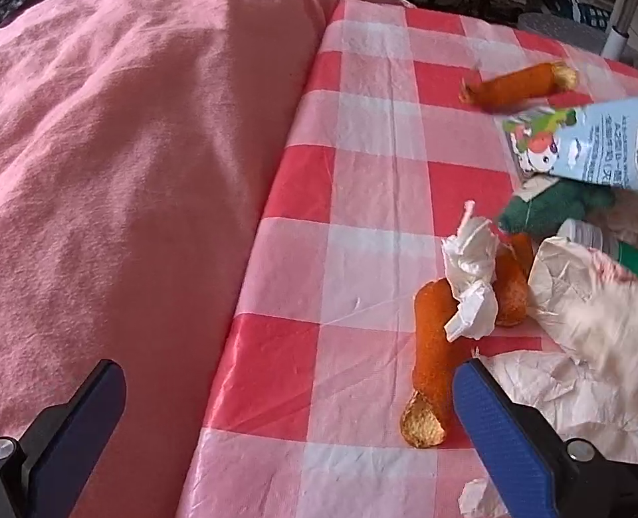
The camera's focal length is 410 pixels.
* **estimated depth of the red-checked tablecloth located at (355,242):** 8.1 inches
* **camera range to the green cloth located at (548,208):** 7.5 inches
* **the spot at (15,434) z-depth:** 4.7 inches
